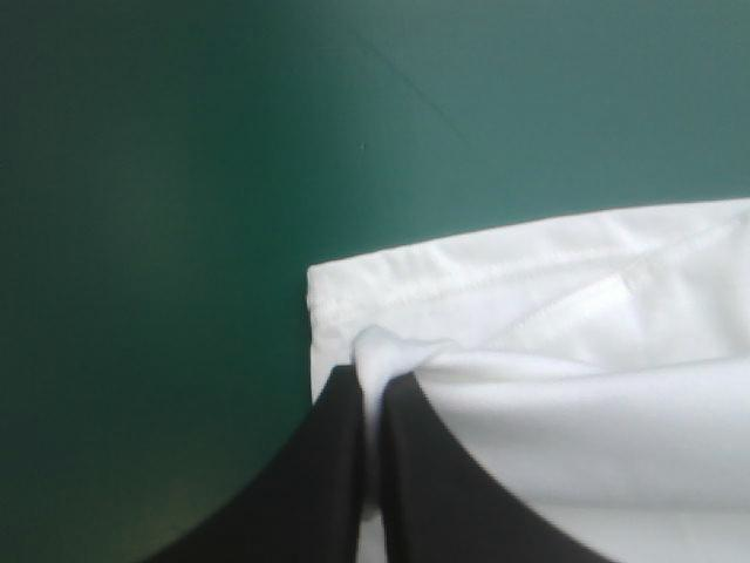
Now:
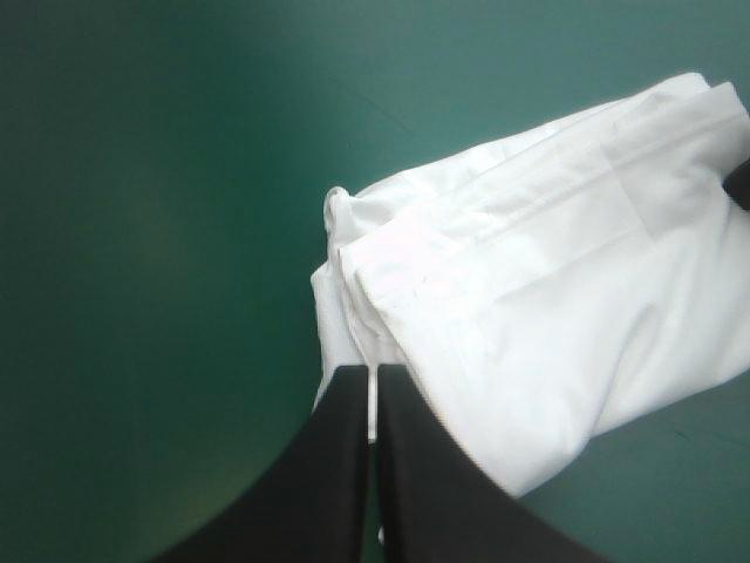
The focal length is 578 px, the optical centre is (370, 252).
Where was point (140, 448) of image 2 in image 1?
out of view
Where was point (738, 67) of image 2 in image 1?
out of view
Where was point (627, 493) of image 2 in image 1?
out of view
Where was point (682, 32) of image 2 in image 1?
out of view
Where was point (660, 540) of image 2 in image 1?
out of view
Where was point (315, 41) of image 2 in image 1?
out of view
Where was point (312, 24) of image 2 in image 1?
out of view
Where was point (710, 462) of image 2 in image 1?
out of view
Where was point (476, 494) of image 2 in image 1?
on the gripper
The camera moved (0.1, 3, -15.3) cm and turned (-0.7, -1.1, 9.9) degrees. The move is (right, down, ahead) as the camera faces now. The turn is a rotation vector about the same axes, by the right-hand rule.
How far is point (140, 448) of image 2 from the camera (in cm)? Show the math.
Match in image 1: out of view, so can't triangulate
Depth ≈ 36.1 cm
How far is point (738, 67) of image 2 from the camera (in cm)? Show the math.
Match in image 1: out of view, so can't triangulate
Depth ≈ 34.8 cm
